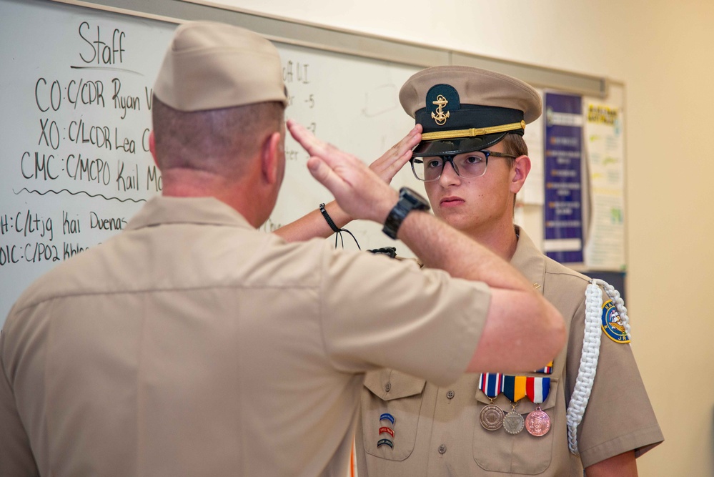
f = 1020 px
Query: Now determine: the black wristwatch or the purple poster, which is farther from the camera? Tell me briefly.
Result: The purple poster lies farther out.
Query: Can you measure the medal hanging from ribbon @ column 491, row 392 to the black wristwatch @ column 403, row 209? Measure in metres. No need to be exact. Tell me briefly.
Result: The distance is about 0.4 metres.
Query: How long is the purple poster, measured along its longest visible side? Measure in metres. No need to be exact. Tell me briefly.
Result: I'd say 0.4 metres.
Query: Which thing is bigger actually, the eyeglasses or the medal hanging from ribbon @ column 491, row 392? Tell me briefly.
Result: The eyeglasses wins.
